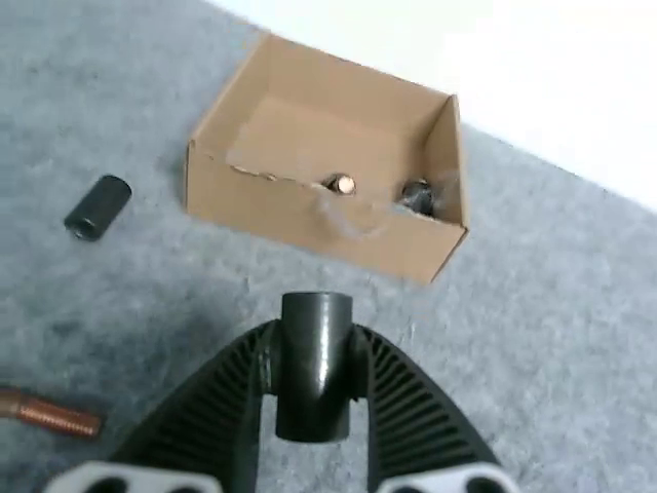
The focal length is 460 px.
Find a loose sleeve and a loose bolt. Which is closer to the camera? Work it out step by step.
Loose sleeve: pixel (97, 209), depth ≈ 23.0 cm
Loose bolt: pixel (45, 414), depth ≈ 17.2 cm
Compare the depths: 17.2 < 23.0
Answer: loose bolt
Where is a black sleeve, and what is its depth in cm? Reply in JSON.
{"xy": [313, 380], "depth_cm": 11.6}
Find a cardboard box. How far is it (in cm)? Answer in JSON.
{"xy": [309, 221], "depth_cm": 25.0}
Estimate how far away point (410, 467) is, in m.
0.078
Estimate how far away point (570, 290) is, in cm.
31.1
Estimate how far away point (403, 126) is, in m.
0.371
